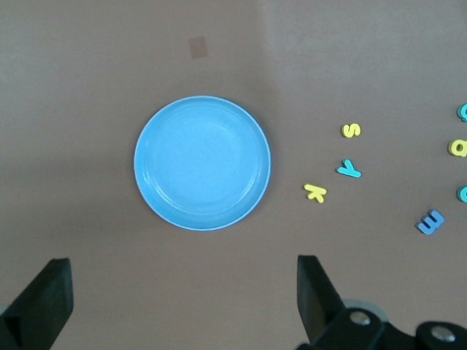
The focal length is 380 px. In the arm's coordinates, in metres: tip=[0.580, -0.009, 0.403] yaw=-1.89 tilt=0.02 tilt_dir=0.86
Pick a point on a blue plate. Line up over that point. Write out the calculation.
Blue plate: at (203, 164)
Spot straight below the gripper: (208, 140)
Offset right in the picture ~ -0.008 m
Offset up in the picture ~ -0.036 m
Picture right, in the arm's axes = (cos(yaw), sin(yaw)) = (cos(-1.89), sin(-1.89)) = (-0.314, -0.949)
Picture up, in the arm's axes = (-sin(yaw), cos(yaw)) = (0.949, -0.314)
Move = offset right * picture right + offset up * picture up = -0.008 * (-0.314, -0.949) + (-0.036) * (0.949, -0.314) = (-0.032, 0.019) m
New position = tip + move = (0.580, -0.009) + (-0.032, 0.019) = (0.548, 0.010) m
Distance to move = sqrt((-0.032)**2 + 0.019**2) = 0.037 m
Lined up already (within 0.02 m)? 0.037 >= 0.02, so no
